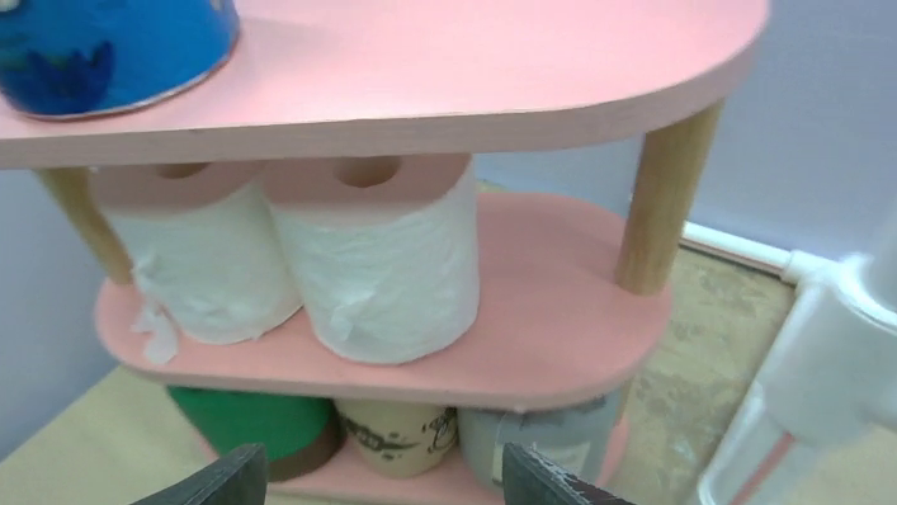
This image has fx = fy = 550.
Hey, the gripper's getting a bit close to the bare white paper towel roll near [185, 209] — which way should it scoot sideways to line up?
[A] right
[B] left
[B]
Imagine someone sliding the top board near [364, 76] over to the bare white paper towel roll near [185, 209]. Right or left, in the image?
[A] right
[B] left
[B]
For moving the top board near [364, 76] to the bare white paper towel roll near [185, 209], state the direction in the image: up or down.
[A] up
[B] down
[B]
